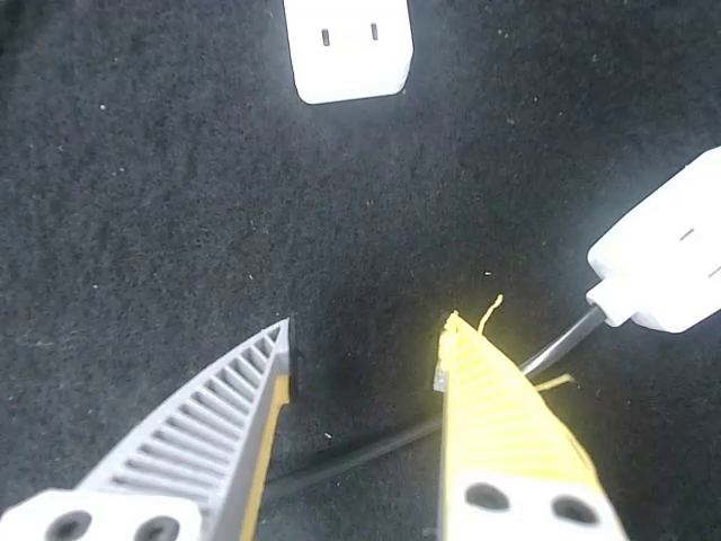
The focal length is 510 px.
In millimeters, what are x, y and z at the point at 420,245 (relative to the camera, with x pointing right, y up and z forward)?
(21, 5, 146)

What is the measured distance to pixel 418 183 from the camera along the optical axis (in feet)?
0.482

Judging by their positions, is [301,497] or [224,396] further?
[301,497]

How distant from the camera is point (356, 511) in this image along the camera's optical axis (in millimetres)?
144

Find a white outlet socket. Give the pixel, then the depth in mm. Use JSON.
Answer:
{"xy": [665, 265], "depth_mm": 126}

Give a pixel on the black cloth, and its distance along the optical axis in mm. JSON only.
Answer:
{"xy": [148, 169], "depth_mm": 144}

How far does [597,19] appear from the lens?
6.11 inches

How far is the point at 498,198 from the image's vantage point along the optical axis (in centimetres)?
14.8

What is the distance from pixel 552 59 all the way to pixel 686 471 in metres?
0.126

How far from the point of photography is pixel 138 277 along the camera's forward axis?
0.143 metres

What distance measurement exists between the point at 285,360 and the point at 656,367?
11.2 centimetres

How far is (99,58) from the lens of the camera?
145 millimetres

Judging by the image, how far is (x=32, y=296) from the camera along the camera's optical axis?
0.142 metres

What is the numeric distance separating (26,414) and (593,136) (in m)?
0.180

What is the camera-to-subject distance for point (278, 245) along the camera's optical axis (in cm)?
14.5

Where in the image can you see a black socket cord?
[372,450]

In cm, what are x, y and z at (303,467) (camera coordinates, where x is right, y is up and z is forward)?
(-1.2, -5.7, 14.3)
